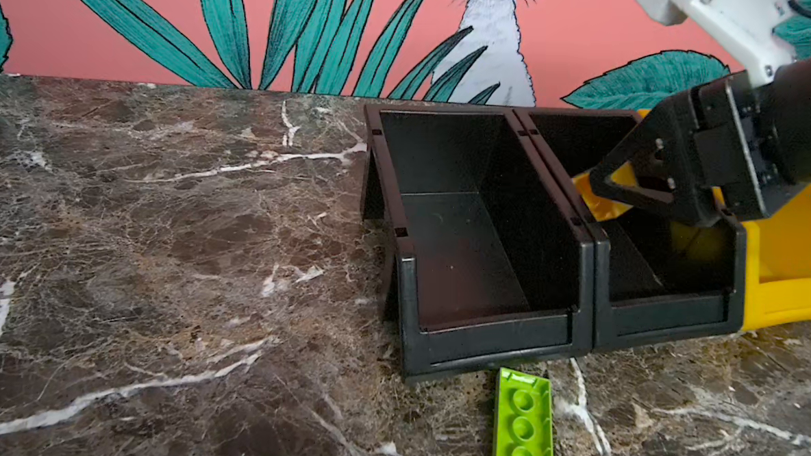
Input: Looking at the green lego at (525, 436) and the outer black bin at (488, 254), which would measure shorter in length if you took a ruler to it?
Options: the green lego | the outer black bin
Output: the green lego
Input: Say whether the outer black bin at (488, 254) appears up or down from the green lego at (525, 436) in the image.
Options: down | up
Output: up
